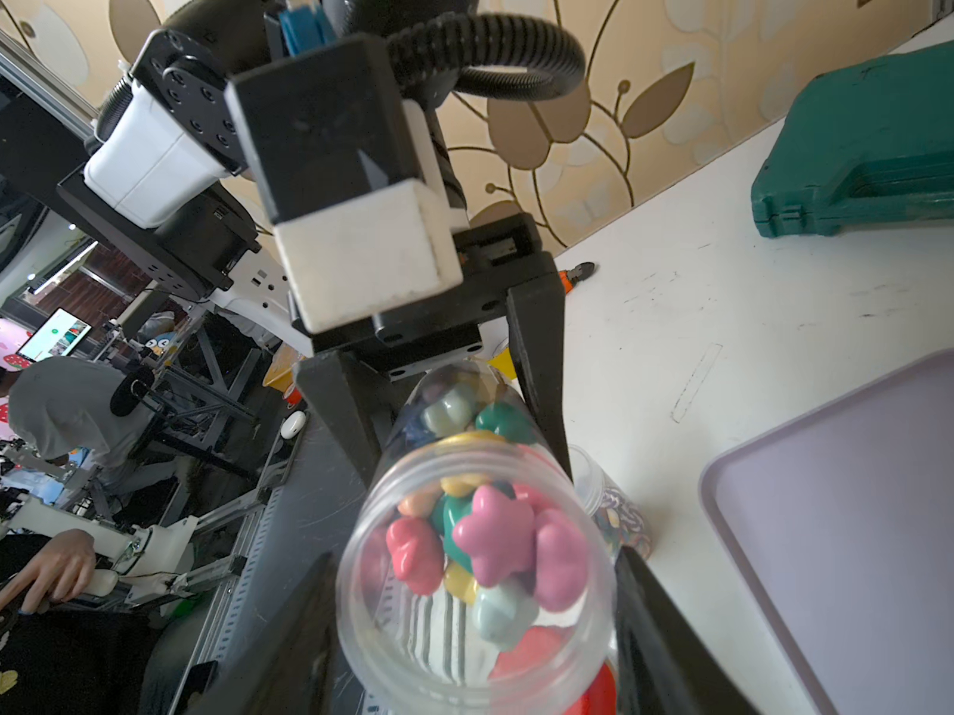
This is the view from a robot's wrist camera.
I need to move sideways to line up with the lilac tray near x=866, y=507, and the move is 11 in to the right.
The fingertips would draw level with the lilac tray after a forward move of 5 in.
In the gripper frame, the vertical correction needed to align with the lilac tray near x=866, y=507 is 5 in down.
